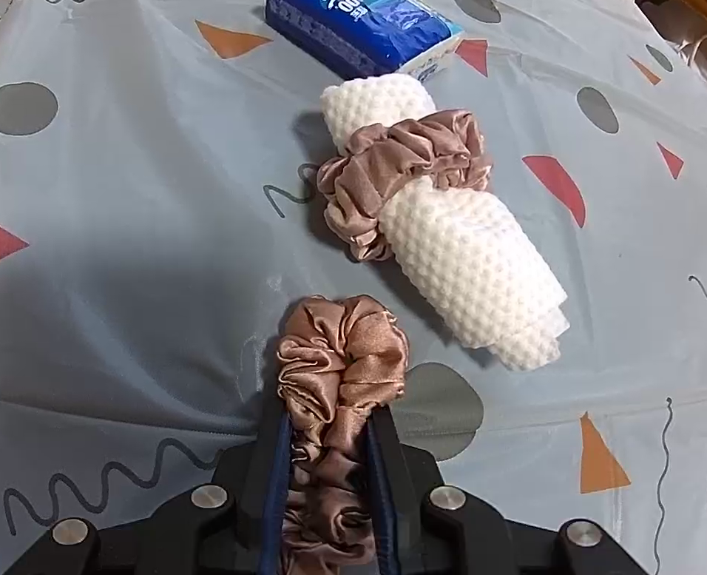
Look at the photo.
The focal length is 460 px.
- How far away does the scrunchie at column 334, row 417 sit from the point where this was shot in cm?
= 10.9
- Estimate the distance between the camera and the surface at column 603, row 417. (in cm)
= 14.9
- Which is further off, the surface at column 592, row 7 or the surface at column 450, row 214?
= surface at column 592, row 7
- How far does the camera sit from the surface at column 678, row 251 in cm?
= 19.8
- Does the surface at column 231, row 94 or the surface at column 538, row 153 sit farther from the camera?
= surface at column 538, row 153
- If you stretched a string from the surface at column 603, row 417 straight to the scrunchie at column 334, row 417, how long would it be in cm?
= 10.9
